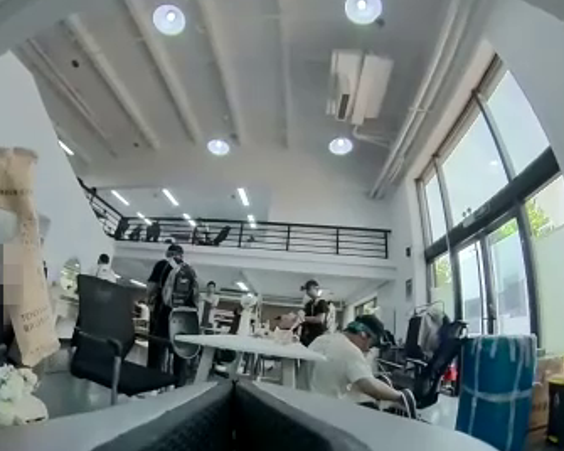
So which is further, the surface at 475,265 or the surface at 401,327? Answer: The surface at 401,327 is the farther one.
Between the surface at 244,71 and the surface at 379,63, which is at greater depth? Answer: The surface at 244,71 sits farther back.
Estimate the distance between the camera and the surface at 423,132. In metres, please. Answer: 4.65 m, roughly.
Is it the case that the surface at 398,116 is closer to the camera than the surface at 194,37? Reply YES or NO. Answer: NO.
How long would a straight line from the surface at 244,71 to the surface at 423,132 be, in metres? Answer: Roughly 3.67 m.
